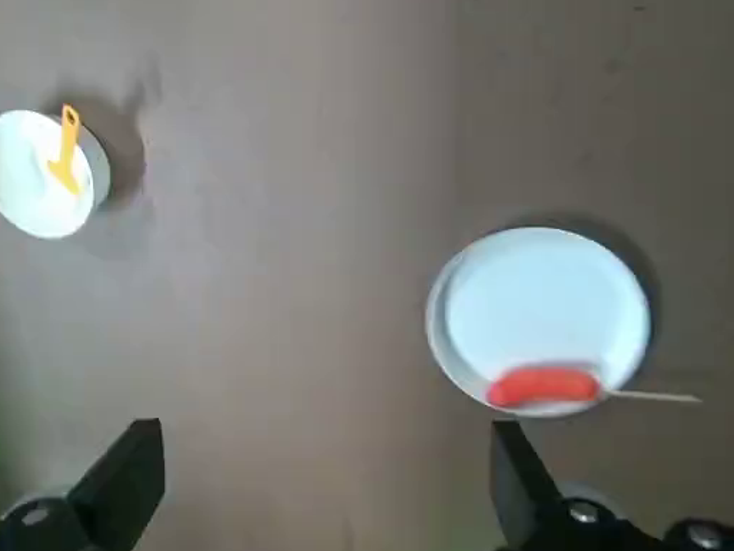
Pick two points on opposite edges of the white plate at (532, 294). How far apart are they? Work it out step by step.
Actual size: about 18.6 cm
Edge pixels: (427, 325), (646, 298)
Size in the image = sqrt((646 - 427)^2 + (325 - 298)^2) = 221 px
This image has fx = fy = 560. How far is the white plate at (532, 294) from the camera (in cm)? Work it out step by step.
Depth = focal length * actual size / size in the image = 560 * 18.6 / 221 = 47.1 cm
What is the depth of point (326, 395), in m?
0.57
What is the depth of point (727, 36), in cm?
40.1
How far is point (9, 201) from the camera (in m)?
0.54
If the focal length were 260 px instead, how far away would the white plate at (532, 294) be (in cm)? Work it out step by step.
Depth = focal length * actual size / size in the image = 260 * 18.6 / 221 = 21.9 cm
